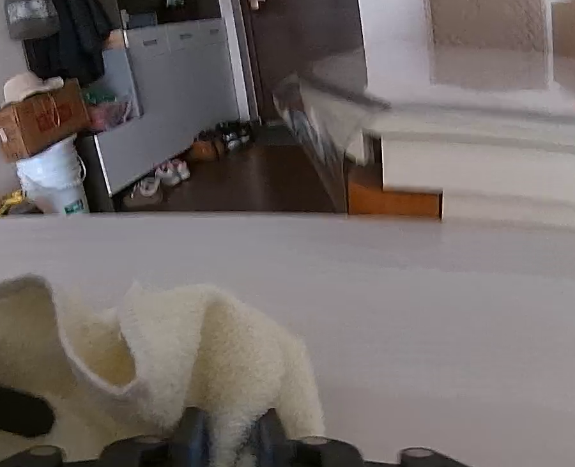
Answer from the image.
(1) the depth at pixel (466,188)? I need it in centimetres. A rough figure will do. Just the number.
Solution: 35
(2) depth from camera for pixel (546,457)
I need it in centimetres. A rough figure will do. Just the number.
Solution: 16
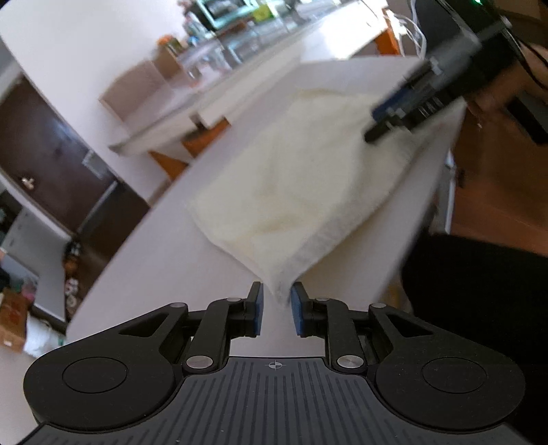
(3) the depth at pixel (116,282)? I need it in centimetres. A rough figure will do. Just the number.
Solution: 35
(4) depth from camera for pixel (431,145)
I need it in centimetres. A rough figure will do. Just the number.
Solution: 22
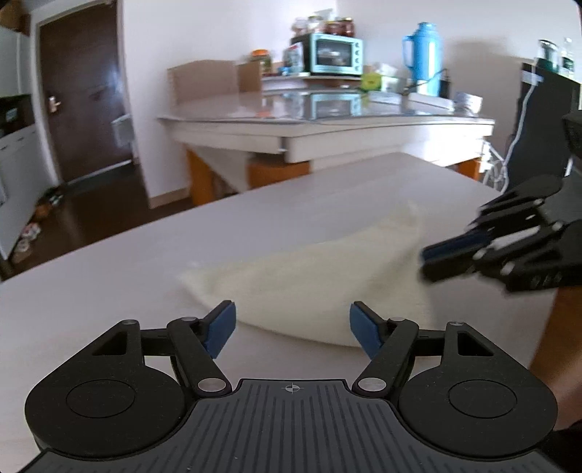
(5) the depth at pixel (104,75)? I need it in centimetres. A rough figure will do. Just the number.
Solution: 208
(6) depth from camera for pixel (333,12)
I need it in centimetres. A rough figure will do. Just the number.
Solution: 149
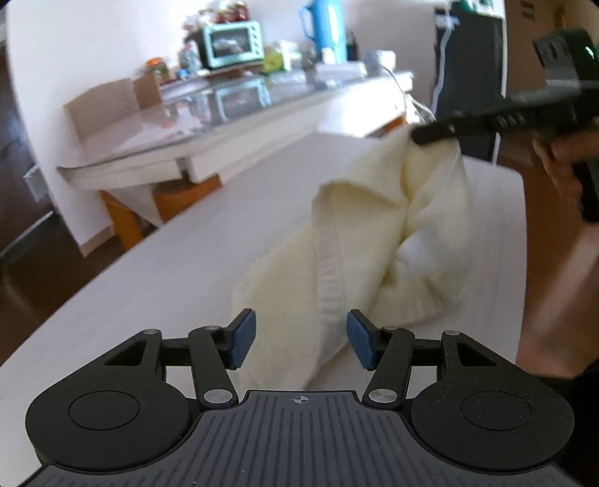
(7) the depth at pixel (112,274)? I need it in centimetres. A rough figure will do. Just the number.
Solution: 27
(8) depth from camera for pixel (97,103)
I need it in centimetres. A rough figure will do. Just the number.
Solution: 106
